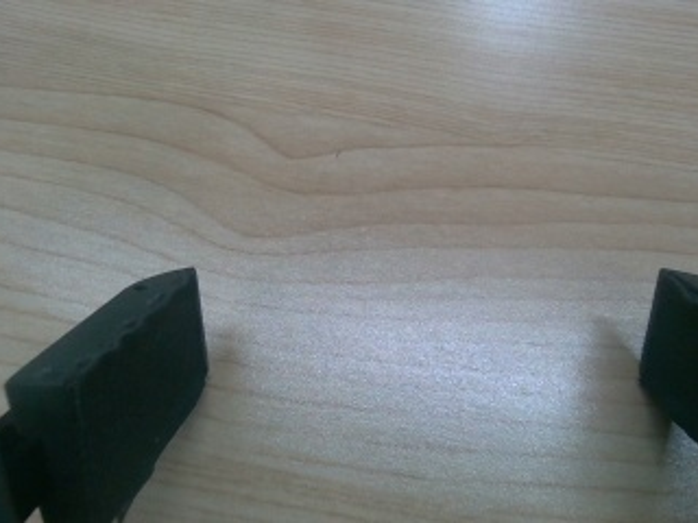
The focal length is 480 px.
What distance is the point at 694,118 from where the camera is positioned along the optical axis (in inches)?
4.86

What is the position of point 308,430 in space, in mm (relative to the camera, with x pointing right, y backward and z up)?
(-8, -96, -34)

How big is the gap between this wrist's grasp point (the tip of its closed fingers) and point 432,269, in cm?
0.6

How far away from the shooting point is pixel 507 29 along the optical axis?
0.467 feet

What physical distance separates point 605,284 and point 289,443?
7.8 centimetres

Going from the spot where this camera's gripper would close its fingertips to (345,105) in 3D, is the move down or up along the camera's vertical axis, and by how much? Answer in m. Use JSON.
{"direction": "up", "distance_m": 0.050}

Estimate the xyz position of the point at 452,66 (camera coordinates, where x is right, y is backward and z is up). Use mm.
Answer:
(31, -137, 57)

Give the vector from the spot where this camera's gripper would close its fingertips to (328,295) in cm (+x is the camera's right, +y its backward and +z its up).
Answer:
(-2.1, 0.3, -0.1)

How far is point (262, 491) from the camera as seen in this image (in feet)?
0.300

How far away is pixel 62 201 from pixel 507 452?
12.1 centimetres

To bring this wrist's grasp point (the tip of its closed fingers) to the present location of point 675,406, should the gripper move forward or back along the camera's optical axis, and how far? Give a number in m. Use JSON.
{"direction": "back", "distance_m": 0.036}

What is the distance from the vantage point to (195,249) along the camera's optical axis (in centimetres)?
11.5

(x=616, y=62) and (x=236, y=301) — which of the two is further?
(x=616, y=62)

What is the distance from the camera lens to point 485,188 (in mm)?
118

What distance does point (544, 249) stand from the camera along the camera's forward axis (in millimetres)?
109

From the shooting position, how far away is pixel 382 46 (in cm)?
14.2

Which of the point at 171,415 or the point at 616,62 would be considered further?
the point at 616,62

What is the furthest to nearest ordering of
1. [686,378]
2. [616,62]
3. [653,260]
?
1. [616,62]
2. [653,260]
3. [686,378]

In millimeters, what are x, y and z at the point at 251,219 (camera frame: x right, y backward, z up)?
(-24, -118, 10)

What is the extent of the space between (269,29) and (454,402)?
0.123 metres

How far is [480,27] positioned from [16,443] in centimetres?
15.0

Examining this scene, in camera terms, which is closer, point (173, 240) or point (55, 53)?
point (173, 240)

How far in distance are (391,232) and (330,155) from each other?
28mm

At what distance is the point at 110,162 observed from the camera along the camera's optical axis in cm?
12.9

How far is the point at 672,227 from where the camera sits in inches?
4.32

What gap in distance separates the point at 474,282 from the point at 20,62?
14.8cm

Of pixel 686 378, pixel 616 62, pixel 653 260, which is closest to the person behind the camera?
pixel 686 378
